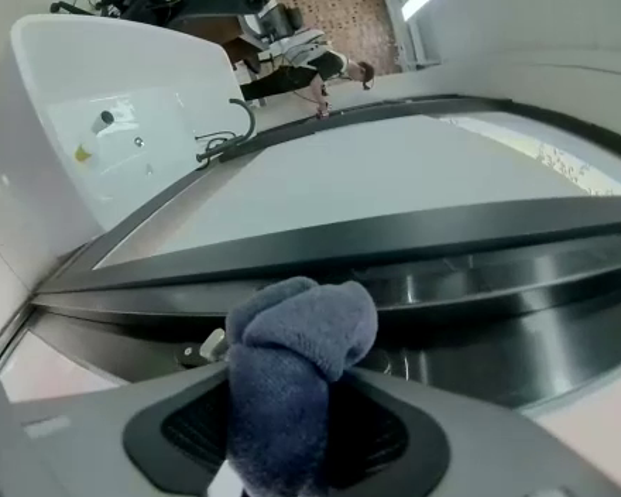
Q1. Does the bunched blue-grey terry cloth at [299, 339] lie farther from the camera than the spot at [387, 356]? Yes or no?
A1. no

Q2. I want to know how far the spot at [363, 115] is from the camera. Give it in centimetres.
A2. That's 147.1 centimetres.

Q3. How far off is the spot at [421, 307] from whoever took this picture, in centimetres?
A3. Looks like 14.9 centimetres.

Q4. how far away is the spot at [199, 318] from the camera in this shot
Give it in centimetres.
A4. Maybe 18.9 centimetres.

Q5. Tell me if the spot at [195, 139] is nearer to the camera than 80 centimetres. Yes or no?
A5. no

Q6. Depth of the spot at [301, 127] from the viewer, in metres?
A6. About 1.588 metres.

